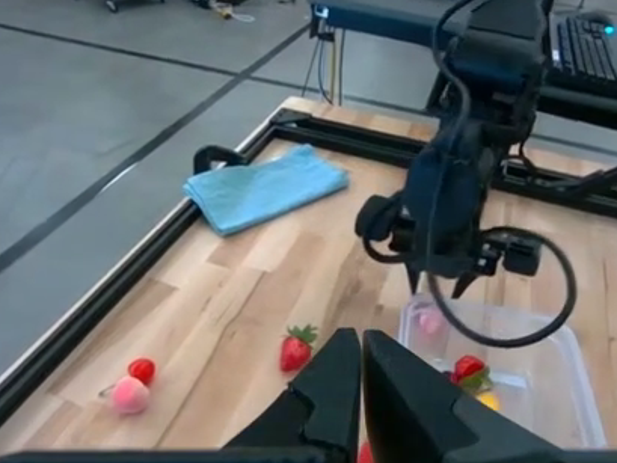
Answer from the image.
| approach-axis distance from the jaw tips to the small red round toy fruit located at (142, 365) | 27 cm. |
| approach-axis distance from the jaw tips to the strawberry located at (297, 344) | 31 cm. |
| left or right from the jaws to the small red round toy fruit located at (142, 365) | Left. |
| the strawberry located at (297, 344) left-right relation to gripper | Left. |
